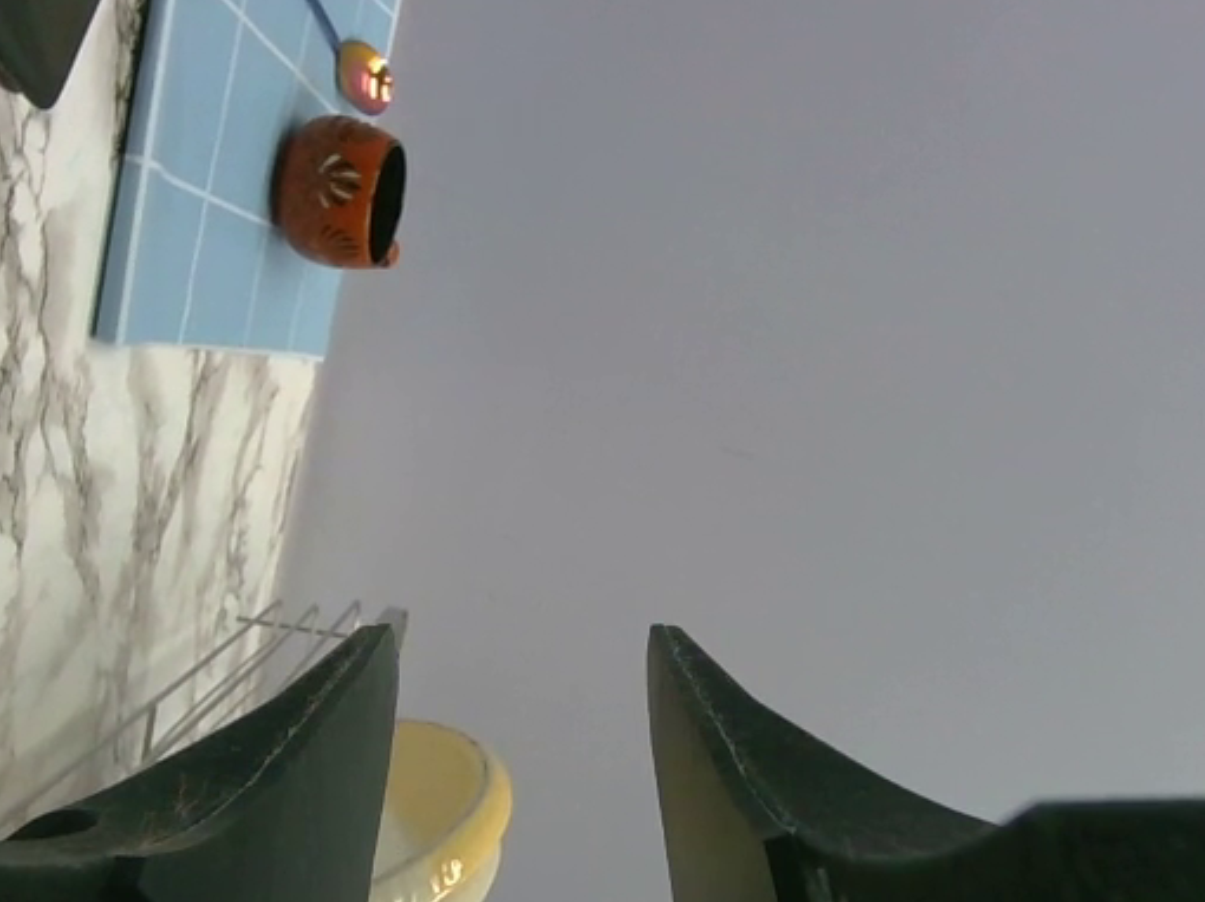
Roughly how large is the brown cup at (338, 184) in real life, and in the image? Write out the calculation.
Actual size ≈ 7.9 cm
Opposite edges: (330, 263), (346, 115)
Apparent size = sqrt((346 - 330)^2 + (263 - 115)^2) = 149 px
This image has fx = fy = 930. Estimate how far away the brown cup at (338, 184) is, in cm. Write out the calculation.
Depth = focal length * actual size / apparent size = 930 * 7.9 / 149 = 49.3 cm
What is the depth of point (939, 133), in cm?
64.6
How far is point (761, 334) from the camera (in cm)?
67.6
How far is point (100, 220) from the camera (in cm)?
35.1
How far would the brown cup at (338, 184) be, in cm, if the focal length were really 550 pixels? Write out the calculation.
Depth = focal length * actual size / apparent size = 550 * 7.9 / 149 = 29.2 cm
